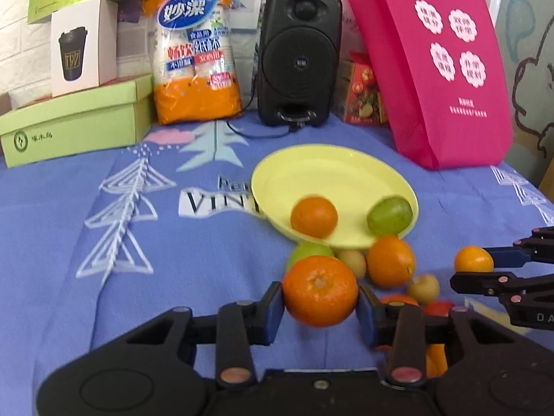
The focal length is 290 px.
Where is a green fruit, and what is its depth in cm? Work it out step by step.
Pixel: (390, 216)
Edge pixels: (378, 201), (400, 232)
Size in pixels = √((400 - 378)² + (232 - 201)²) = 38 px
Real size ≈ 3.7 cm
Depth = focal length · real size / size in pixels = 290 · 3.7 / 38 = 28.2 cm
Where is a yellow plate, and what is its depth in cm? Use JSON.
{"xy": [353, 179], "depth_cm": 36.3}
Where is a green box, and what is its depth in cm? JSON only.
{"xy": [114, 115], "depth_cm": 31.1}
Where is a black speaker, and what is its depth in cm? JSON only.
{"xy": [301, 25], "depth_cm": 36.5}
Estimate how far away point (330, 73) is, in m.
0.420
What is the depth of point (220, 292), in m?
0.201
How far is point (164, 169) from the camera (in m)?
0.314
